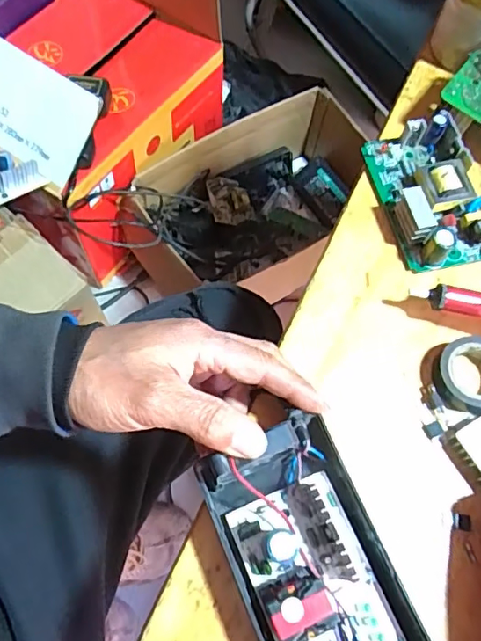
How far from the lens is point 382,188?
43.0cm

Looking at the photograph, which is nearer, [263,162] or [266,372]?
[266,372]

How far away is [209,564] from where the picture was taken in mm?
323

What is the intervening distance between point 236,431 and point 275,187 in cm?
83.1

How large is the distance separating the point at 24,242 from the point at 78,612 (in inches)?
16.54

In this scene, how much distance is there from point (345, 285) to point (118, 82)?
0.65 meters

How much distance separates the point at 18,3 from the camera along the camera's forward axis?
0.84 metres

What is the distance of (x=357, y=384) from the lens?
367 millimetres

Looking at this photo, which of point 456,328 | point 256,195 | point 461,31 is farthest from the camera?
point 256,195

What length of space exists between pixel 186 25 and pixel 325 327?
70.6 cm

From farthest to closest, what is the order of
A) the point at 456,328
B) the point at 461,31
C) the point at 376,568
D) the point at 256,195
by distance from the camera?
the point at 256,195
the point at 461,31
the point at 456,328
the point at 376,568

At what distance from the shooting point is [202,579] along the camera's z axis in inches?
12.63

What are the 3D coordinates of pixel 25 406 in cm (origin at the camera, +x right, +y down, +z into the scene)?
(-11.9, 4.8, 29.8)

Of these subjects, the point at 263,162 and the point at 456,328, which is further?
the point at 263,162

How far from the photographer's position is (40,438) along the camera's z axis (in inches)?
18.10

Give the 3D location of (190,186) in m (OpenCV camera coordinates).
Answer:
(-0.088, -0.234, 0.939)

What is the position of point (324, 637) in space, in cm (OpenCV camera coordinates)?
(4.6, 17.3, 29.6)

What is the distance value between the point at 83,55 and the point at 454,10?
0.60m

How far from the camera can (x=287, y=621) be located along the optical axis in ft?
0.90

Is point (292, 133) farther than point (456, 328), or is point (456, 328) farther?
point (292, 133)

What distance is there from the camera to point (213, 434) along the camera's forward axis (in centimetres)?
28.1

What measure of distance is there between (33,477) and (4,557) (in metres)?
0.06

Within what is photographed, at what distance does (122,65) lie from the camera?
0.89 metres
